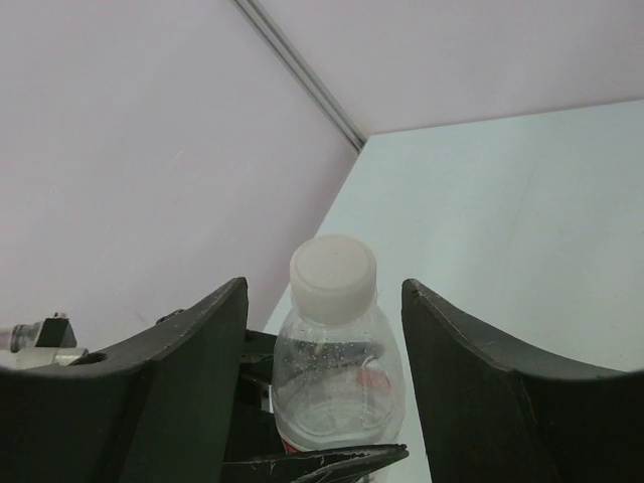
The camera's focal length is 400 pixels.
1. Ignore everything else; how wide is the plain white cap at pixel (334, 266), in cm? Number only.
3.2
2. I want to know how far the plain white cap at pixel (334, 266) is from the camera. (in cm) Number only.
14.9
